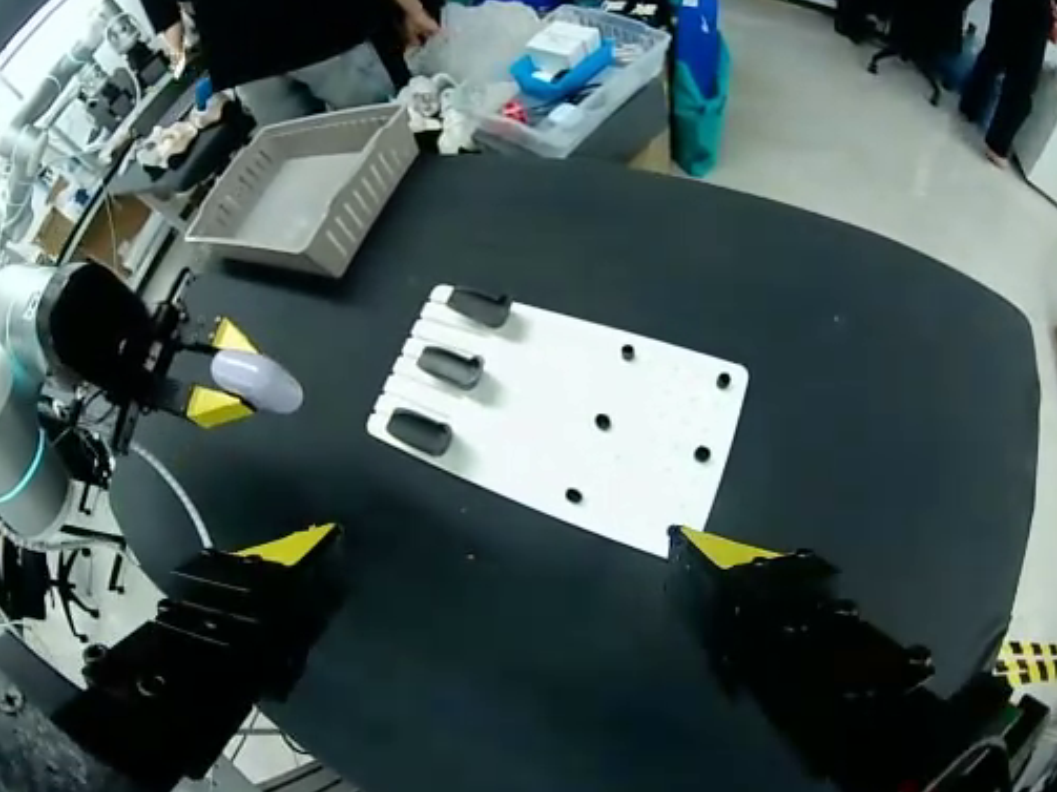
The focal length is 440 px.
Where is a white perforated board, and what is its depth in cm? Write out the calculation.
Position in the image: (528, 442)
Edge pixels: (526, 504), (587, 321)
Apparent size = sqrt((587 - 526)**2 + (504 - 321)**2) = 193 px
True size ~ 15.8 cm
Distance from the camera = focal length * true size / apparent size = 440 * 15.8 / 193 = 36.0 cm
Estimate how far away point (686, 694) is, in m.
0.246
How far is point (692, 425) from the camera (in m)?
0.314
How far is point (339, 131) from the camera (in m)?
0.558
